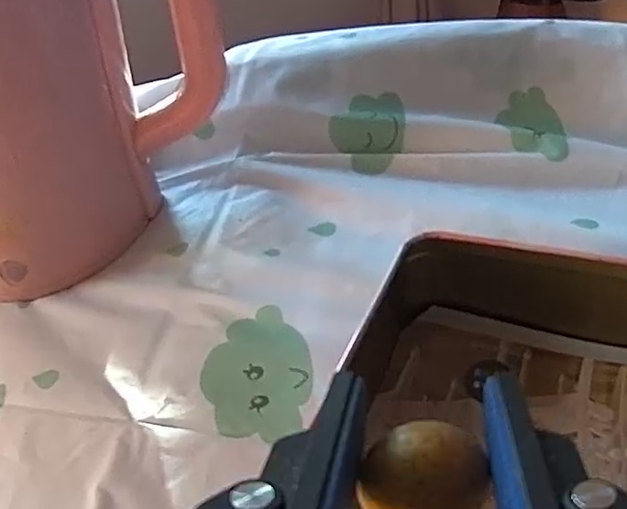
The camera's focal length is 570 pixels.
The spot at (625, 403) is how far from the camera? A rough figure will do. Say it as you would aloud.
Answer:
One hundred seventy-one millimetres.
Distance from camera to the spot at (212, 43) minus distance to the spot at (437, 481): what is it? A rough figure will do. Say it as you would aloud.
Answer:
One hundred eighty millimetres.
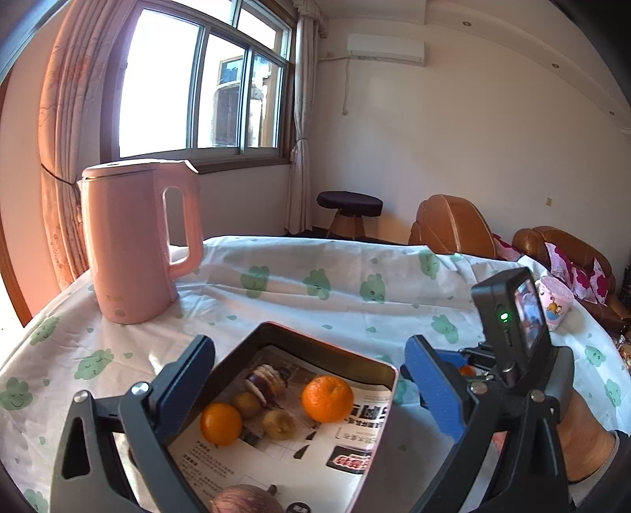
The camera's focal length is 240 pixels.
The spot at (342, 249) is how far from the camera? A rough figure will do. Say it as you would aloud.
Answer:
Four hundred seven millimetres.
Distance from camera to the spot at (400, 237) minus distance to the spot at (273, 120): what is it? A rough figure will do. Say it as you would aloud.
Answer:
Five hundred twenty-one millimetres.
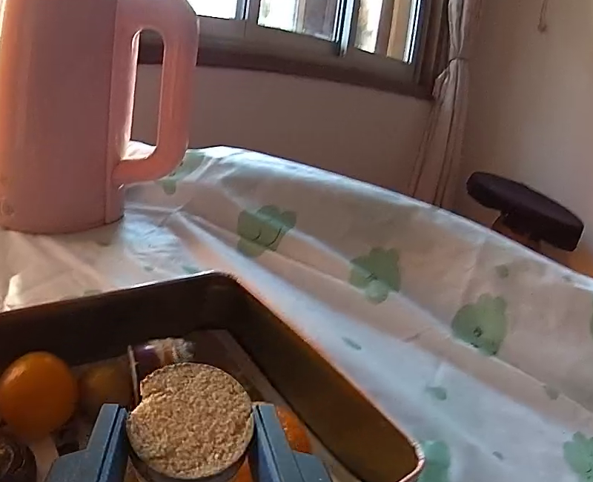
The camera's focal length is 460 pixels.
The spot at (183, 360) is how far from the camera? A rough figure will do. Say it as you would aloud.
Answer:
One hundred ninety-one millimetres.
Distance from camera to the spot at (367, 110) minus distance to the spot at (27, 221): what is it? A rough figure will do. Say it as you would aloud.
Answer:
One thousand five hundred thirty-nine millimetres.
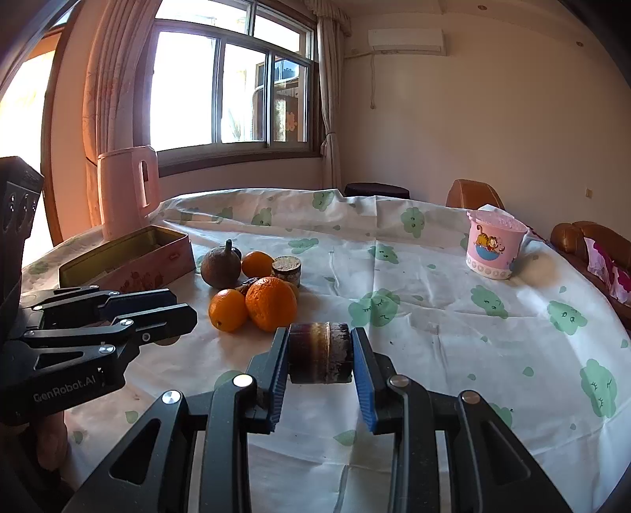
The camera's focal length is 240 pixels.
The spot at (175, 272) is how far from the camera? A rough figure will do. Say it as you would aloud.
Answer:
Two hundred seventy-eight millimetres.
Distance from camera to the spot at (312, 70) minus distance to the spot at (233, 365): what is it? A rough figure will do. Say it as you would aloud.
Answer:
One thousand six hundred twenty-two millimetres.
